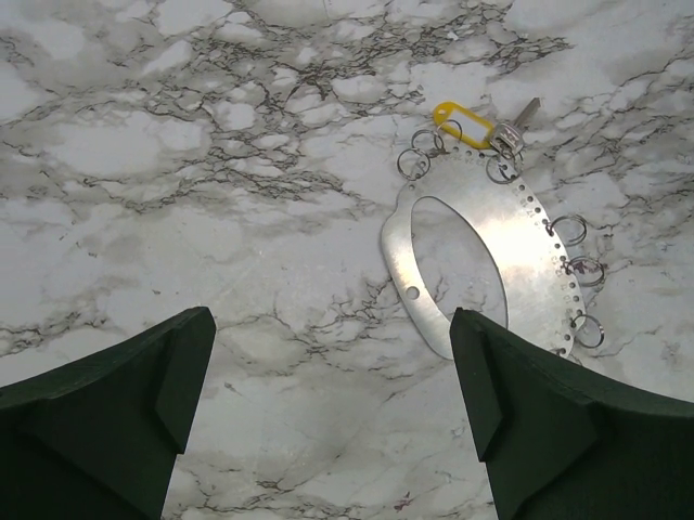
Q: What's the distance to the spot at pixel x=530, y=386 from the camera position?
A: 8.8 cm.
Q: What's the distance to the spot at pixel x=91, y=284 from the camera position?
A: 29.5 cm.
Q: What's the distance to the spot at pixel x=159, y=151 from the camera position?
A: 30.8 cm.
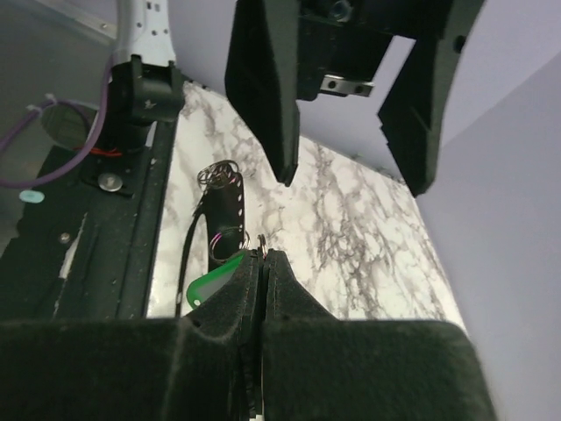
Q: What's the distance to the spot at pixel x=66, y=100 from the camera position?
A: 50.4 cm.
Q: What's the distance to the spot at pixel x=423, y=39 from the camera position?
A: 18.5 cm.
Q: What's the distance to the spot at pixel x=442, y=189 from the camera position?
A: 95.6 cm.
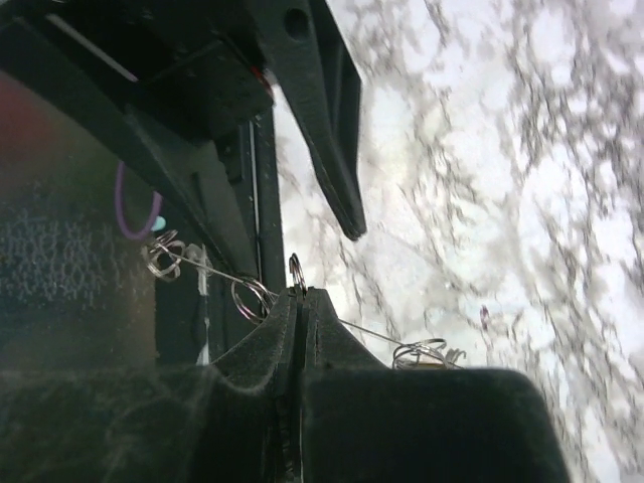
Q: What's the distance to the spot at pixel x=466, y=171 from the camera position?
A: 45.2 cm.
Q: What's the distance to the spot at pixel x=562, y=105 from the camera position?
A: 45.6 cm.
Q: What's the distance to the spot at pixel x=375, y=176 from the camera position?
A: 46.3 cm.
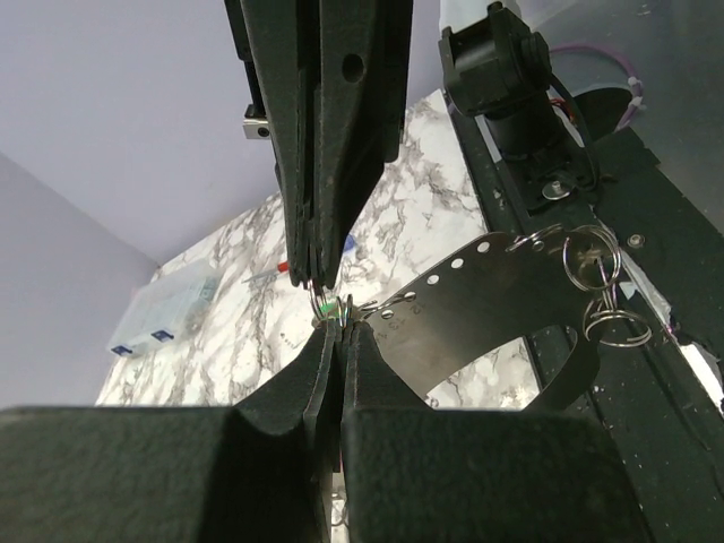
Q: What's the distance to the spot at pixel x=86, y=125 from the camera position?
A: 76.9 cm.
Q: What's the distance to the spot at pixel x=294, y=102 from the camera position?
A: 16.1 cm.
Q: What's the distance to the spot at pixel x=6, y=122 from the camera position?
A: 75.8 cm.
